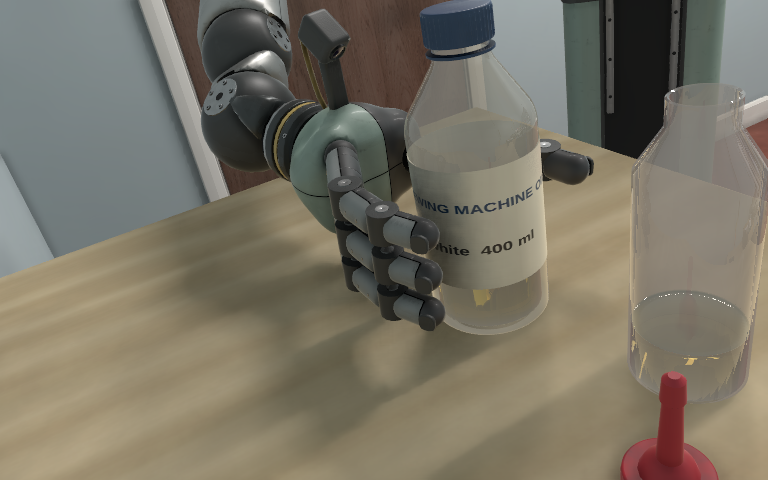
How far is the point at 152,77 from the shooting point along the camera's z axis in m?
1.494

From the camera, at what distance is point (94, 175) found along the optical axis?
1.515m

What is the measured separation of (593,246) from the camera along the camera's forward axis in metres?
0.405

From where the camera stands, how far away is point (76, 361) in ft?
1.311

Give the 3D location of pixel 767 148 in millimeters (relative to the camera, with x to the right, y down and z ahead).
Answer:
(1480, -353, 2399)

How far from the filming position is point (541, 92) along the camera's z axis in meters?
2.049

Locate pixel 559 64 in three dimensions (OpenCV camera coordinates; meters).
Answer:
(0.576, -0.576, 2.041)

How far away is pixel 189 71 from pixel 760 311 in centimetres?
145.4

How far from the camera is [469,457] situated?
27.7cm

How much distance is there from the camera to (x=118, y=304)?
1.488ft

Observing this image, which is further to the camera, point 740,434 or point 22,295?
point 22,295

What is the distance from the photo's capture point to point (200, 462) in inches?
11.97

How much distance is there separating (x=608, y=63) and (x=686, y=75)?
0.382 feet

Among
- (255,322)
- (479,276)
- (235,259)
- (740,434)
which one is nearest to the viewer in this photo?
(740,434)

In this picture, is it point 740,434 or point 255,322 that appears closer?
point 740,434

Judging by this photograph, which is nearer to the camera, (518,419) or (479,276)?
(518,419)

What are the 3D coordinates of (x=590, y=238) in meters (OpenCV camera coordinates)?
(0.138, -0.001, 0.414)

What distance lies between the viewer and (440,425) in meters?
0.296

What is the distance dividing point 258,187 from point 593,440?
0.415m

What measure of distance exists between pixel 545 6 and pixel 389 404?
1878 mm

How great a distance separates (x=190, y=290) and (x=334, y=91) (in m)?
0.185

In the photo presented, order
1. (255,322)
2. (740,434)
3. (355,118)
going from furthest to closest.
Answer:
1. (255,322)
2. (355,118)
3. (740,434)

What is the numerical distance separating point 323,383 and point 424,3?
1.600 metres
